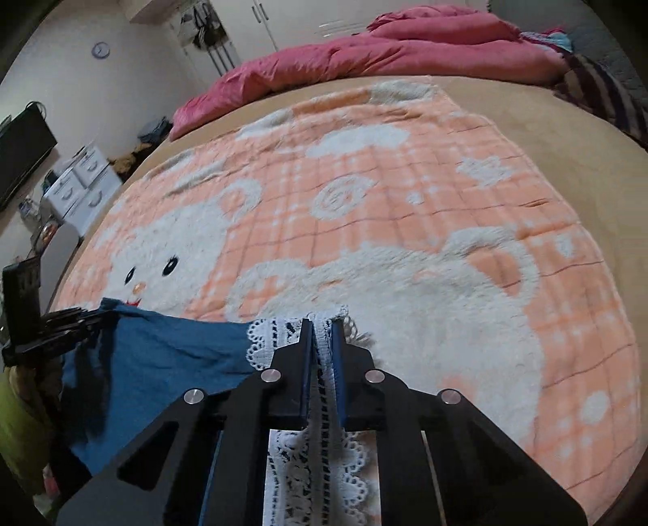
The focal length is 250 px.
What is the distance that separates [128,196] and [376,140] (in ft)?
2.41

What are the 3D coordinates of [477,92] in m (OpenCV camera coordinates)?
(0.339, -0.380, 0.363)

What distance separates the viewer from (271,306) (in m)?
0.19

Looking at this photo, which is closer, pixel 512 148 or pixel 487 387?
pixel 487 387

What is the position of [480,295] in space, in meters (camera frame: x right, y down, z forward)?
(0.109, 0.020, 0.145)

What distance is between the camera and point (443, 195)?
0.21 metres

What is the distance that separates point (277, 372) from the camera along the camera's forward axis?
76mm

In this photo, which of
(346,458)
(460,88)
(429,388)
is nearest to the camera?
(346,458)

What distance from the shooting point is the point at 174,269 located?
27.9 centimetres

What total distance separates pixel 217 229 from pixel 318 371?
24.3cm

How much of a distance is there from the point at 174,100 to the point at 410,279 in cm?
333.0

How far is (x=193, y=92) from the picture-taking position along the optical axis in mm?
2386

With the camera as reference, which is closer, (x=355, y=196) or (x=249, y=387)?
(x=249, y=387)

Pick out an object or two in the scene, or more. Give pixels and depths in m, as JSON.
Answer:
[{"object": "blue pants", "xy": [170, 352], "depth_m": 0.170}, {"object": "peach bear blanket", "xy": [405, 194], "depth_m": 0.222}]

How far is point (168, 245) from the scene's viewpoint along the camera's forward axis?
12.55 inches

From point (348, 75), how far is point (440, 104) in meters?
0.48

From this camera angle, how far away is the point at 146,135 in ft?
5.44

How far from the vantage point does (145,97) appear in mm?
1683
